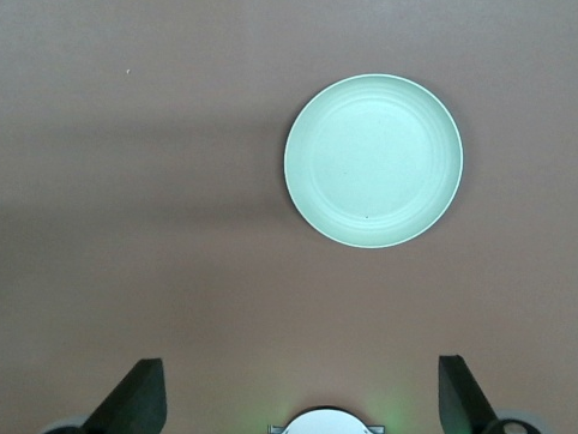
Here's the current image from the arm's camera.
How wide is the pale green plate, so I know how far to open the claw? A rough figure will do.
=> About 23 cm.
